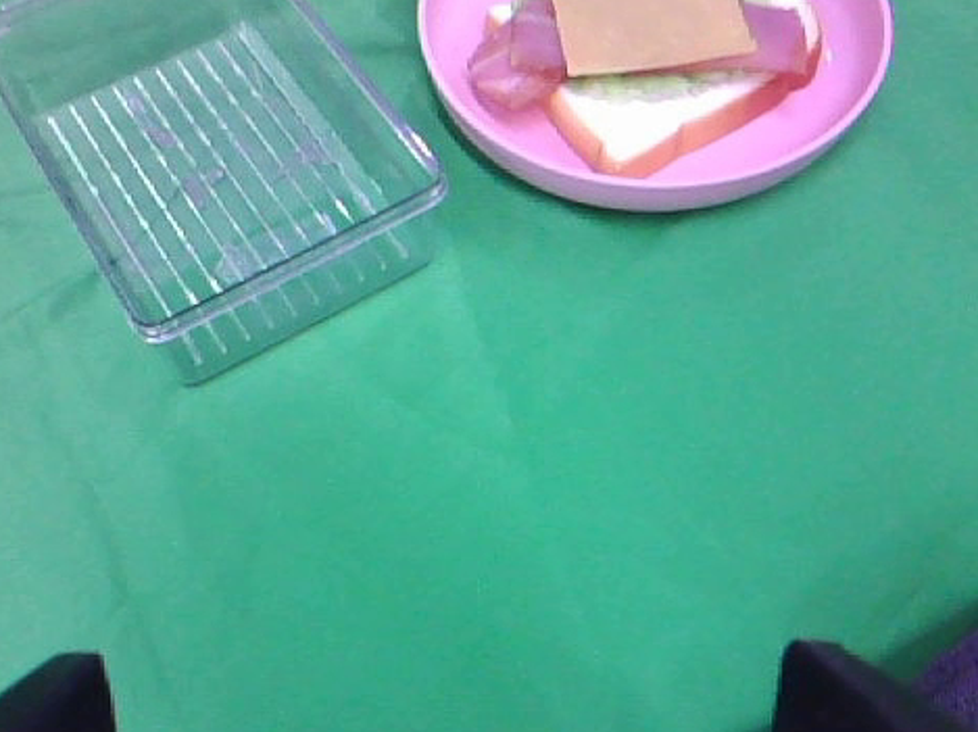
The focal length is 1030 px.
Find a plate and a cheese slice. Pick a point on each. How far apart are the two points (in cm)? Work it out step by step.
Plate: pixel (774, 144), depth: about 46.0 cm
Cheese slice: pixel (614, 34), depth: about 45.4 cm
Gap in the image plane: about 8.6 cm
Depth gap = 46.0 - 45.4 = 0.6 cm
Total distance = sqrt(gap in the image plane^2 + depth gap^2) = sqrt(8.6^2 + 0.6^2) = 8.6 cm
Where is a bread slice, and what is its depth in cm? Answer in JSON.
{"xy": [626, 124], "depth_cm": 44.4}
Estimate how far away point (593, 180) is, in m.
0.424
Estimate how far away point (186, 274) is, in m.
0.444
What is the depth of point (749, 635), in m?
0.367
